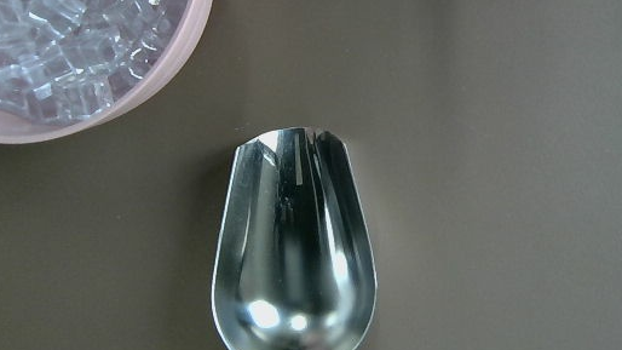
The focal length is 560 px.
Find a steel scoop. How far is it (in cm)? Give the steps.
Location: (294, 279)
Endpoints: (216, 264), (375, 287)
Span in pixels = √((375 − 216)² + (287 − 264)²) = 161 px
True span ≈ 9.5 cm
Depth = focal length × true span ÷ span in pixels = 560 × 9.5 ÷ 161 = 33.0 cm
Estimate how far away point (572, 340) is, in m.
0.345
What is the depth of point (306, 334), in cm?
33.3
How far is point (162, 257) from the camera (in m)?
0.369
